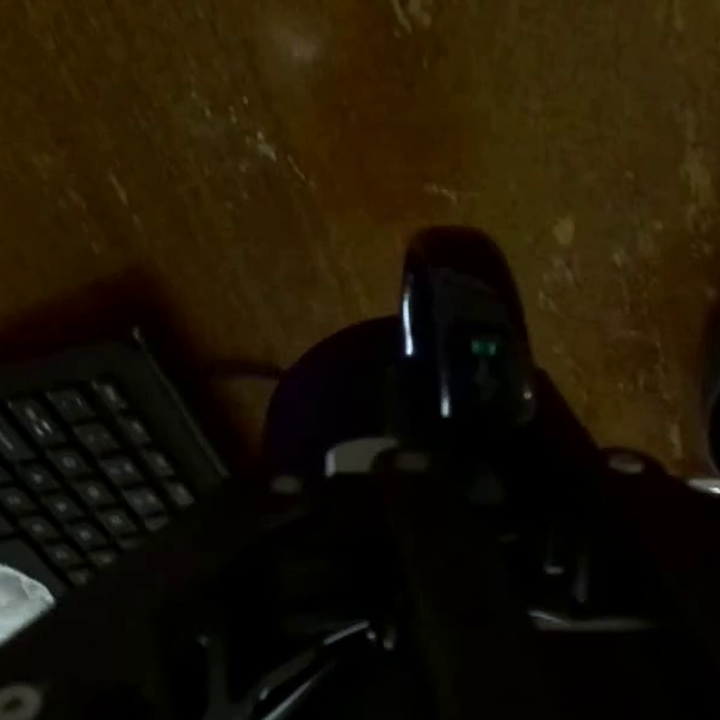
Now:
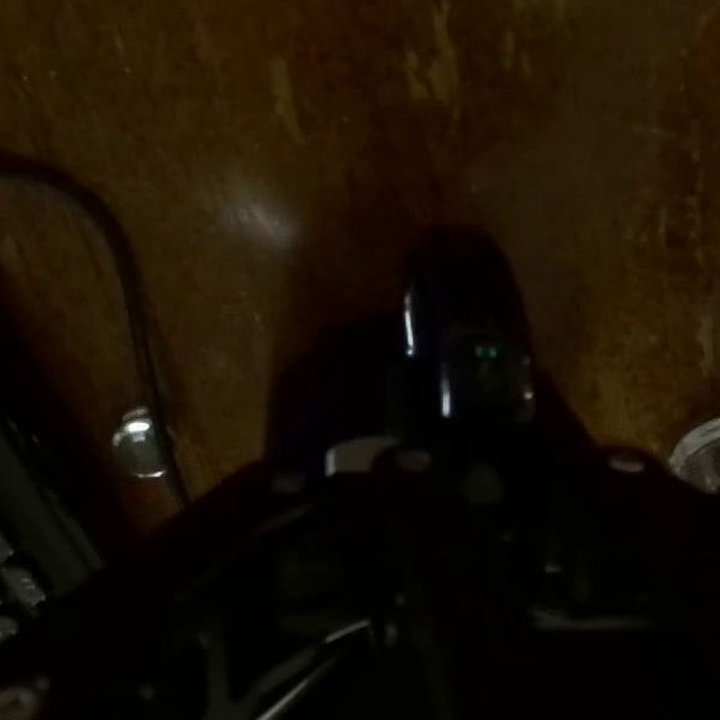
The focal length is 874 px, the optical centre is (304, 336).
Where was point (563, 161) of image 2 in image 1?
[577, 351]
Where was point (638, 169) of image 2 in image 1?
[623, 353]
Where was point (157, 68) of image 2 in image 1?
[338, 318]
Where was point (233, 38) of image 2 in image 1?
[381, 302]
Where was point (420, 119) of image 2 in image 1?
hidden
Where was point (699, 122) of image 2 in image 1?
[657, 328]
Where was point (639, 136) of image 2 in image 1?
[622, 337]
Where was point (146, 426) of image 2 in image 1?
hidden
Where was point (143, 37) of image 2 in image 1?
[330, 304]
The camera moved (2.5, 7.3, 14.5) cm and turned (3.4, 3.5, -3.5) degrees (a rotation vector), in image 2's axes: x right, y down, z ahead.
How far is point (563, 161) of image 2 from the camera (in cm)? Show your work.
In image 1: (577, 351)
Lens distortion: small
Corrected for the turn = (577, 351) rotated by (-3.4, -3.5, 3.5) degrees = (517, 417)
Shift in y = 417 − 161 = 256 px
Pixels from centre = 417 − 336 = 81 px
Depth = (focal length × move down − pixels from centre × move ahead) ÷ shift = (874 × 7.3 − 81 × 14.5) ÷ 256 = (6380.2 − 1174.5) ÷ 256 = 5205.7 ÷ 256 = 20.3 cm
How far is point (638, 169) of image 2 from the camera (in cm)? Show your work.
In image 1: (623, 353)
Lens distortion: small
Corrected for the turn = (623, 353) rotated by (-3.4, -3.5, 3.5) degrees = (562, 422)
Shift in y = 422 − 169 = 253 px
Pixels from centre = 422 − 336 = 86 px
Depth = (focal length × move down − pixels from centre × move ahead) ÷ shift = (874 × 7.3 − 86 × 14.5) ÷ 253 = (6380.2 − 1247) ÷ 253 = 5133.2 ÷ 253 = 20.3 cm
